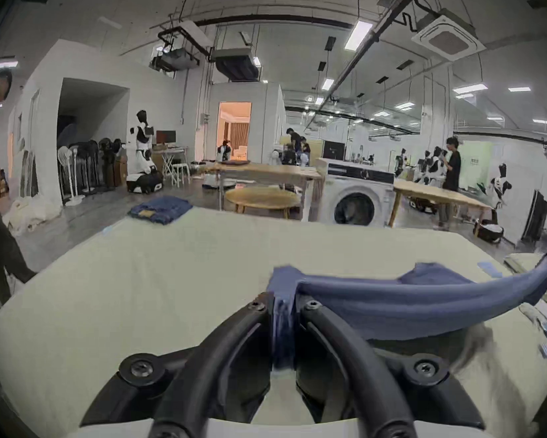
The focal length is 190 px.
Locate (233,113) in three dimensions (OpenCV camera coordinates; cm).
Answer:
(-141.5, -364.4, 579.3)

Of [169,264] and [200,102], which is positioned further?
[200,102]

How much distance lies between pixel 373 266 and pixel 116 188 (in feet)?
15.262

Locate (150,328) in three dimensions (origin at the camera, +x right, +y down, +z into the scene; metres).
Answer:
(-0.243, 0.218, 0.283)

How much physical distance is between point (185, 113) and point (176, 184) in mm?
2778

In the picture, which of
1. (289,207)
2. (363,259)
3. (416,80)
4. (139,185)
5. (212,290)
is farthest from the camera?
(416,80)

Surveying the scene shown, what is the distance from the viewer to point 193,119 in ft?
16.033

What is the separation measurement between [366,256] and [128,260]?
0.798 m

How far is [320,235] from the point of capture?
2.607 ft

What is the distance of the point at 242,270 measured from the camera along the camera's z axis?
0.514 m

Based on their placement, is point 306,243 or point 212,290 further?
point 306,243

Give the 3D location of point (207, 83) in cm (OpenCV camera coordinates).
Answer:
(-215.9, -431.5, 478.9)

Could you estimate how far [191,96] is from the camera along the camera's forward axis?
4.627m

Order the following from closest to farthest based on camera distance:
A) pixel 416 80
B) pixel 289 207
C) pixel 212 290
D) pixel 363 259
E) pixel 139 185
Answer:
pixel 212 290 < pixel 363 259 < pixel 289 207 < pixel 139 185 < pixel 416 80

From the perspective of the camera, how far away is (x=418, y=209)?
344.4 cm

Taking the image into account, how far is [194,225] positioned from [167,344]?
54.3cm

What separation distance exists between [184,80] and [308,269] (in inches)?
255.72

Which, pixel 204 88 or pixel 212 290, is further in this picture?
pixel 204 88

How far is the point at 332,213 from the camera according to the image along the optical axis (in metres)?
1.424

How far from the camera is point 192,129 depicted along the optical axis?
4994mm

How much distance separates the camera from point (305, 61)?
6.290 meters

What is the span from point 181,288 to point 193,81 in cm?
633.8

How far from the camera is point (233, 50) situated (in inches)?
137.20
